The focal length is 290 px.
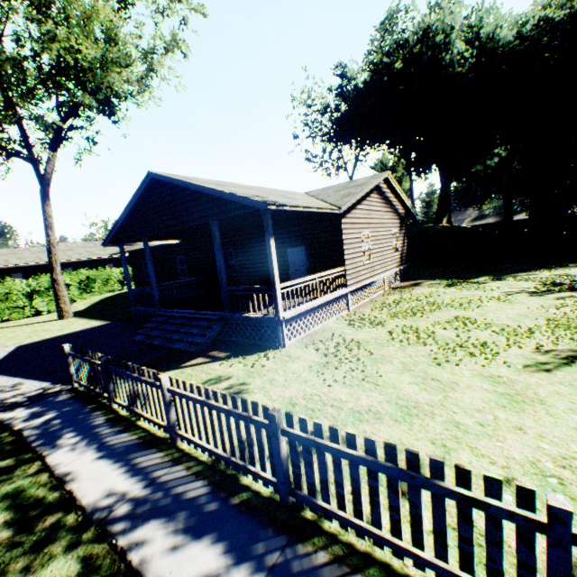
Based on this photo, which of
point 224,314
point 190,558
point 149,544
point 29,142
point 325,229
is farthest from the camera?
point 29,142

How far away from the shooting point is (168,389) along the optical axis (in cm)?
494

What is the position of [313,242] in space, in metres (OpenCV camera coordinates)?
(1.18, -2.22, 13.79)

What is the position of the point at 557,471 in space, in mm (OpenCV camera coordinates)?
(3414, 2328, 3660)

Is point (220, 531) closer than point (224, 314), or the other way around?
point (220, 531)

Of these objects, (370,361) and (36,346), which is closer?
(370,361)

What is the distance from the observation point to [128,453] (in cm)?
489

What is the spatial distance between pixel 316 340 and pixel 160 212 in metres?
8.43

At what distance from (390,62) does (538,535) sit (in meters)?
46.0

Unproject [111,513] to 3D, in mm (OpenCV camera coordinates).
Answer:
(-2287, 2904, 3725)

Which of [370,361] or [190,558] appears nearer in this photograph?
[190,558]

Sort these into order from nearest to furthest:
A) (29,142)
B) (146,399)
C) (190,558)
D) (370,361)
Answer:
(190,558), (146,399), (370,361), (29,142)

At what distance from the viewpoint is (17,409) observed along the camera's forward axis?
7.04 meters

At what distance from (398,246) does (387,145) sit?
31209 mm

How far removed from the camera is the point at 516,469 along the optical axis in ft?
12.4

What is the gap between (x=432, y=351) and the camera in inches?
307

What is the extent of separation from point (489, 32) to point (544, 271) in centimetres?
2535

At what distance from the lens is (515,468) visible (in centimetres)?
379

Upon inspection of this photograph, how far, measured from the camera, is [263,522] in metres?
3.35

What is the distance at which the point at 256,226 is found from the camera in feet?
48.7

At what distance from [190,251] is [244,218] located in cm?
1012

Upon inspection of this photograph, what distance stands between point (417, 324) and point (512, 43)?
32.8m

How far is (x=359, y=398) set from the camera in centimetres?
589
